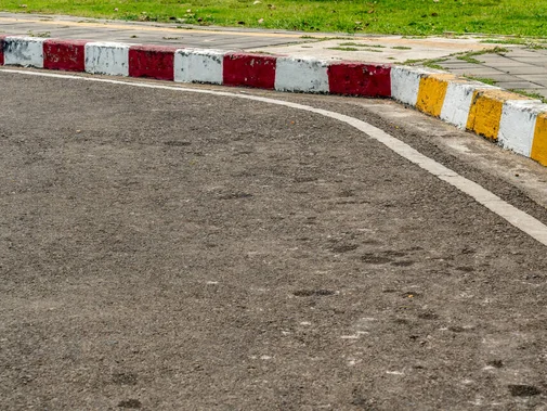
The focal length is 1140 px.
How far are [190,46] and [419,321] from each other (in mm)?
7749

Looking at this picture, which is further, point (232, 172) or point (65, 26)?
point (65, 26)

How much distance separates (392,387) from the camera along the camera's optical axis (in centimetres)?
311

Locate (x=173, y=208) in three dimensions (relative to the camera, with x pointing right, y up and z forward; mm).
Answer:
(-443, -14, 5071)

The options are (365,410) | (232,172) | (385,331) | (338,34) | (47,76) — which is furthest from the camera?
(338,34)

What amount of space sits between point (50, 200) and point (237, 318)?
1860 millimetres

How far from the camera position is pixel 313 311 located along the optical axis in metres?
3.71

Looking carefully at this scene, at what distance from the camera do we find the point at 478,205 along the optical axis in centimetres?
512

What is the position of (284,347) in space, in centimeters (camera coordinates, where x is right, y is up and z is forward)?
(3, -42, 339)

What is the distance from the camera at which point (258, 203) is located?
5.16 m

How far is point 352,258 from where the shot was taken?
431 cm

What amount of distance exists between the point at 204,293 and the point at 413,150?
277 centimetres

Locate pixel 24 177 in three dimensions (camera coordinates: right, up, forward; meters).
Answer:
(-1.24, 0.14, 5.66)

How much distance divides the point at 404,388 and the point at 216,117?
4.47 meters

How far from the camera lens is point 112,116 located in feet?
24.4

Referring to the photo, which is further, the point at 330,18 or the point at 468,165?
the point at 330,18

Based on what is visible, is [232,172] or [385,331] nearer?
[385,331]

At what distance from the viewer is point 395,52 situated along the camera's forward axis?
33.9 feet

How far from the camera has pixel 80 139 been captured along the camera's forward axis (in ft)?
21.9

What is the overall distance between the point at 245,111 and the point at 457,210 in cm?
285

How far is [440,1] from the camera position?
15657 millimetres

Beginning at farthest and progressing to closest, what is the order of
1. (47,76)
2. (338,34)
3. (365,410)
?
(338,34) → (47,76) → (365,410)

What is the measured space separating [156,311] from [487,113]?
3.80 meters
